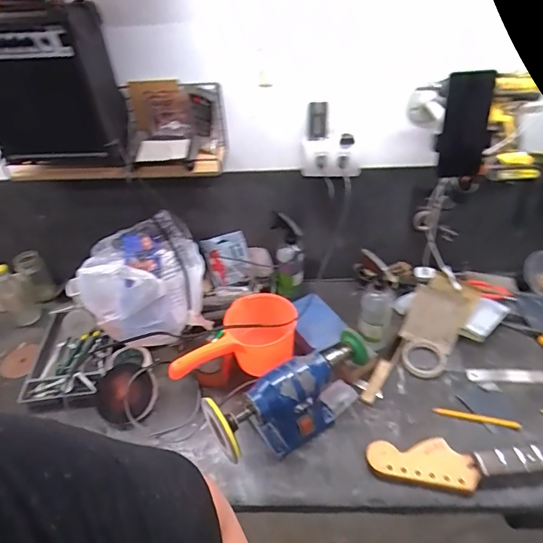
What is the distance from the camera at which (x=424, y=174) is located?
38.52 inches

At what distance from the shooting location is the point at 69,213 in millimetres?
1058

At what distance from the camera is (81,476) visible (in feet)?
0.628

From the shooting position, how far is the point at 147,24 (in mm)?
797

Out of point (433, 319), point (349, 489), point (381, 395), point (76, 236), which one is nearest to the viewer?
point (349, 489)

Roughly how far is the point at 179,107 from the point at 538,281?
974 millimetres

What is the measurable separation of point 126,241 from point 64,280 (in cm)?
37.2

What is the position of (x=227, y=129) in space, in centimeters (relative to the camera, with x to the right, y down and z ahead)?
(-9.5, -31.0, 90.7)

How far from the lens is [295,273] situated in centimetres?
106.6

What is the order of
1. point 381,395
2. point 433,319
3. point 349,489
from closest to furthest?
point 349,489 < point 381,395 < point 433,319

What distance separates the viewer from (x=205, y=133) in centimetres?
87.3

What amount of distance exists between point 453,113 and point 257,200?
1.694ft

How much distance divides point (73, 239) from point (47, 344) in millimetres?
285

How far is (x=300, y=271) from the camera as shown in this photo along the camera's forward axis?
1.062 metres

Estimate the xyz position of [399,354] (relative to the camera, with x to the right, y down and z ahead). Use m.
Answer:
(0.289, 0.188, 0.939)

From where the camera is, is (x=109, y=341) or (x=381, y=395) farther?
(x=109, y=341)

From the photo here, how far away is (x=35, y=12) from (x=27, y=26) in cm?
4.9

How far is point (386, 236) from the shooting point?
3.674 feet

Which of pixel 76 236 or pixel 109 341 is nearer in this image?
pixel 109 341

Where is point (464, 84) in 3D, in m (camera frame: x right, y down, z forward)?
(0.290, -0.281, 0.625)

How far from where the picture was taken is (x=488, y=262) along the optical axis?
42.52 inches

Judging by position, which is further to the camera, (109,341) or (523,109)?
(109,341)

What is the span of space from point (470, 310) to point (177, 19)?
2.938 ft
